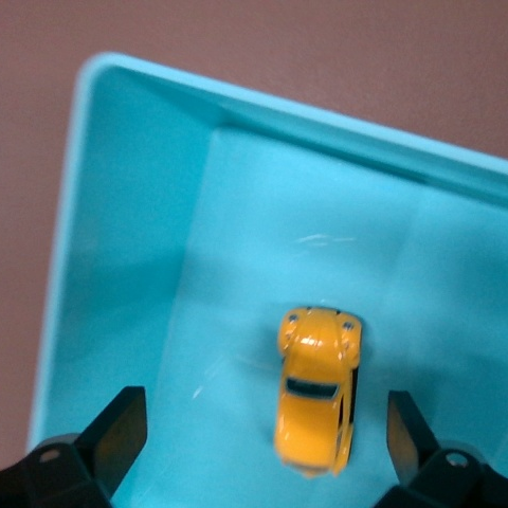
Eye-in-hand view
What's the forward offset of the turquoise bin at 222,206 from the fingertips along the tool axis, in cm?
9.6
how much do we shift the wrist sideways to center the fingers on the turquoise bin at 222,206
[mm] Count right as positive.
-33
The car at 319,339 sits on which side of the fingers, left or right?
right
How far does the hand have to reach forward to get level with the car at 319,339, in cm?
6.6
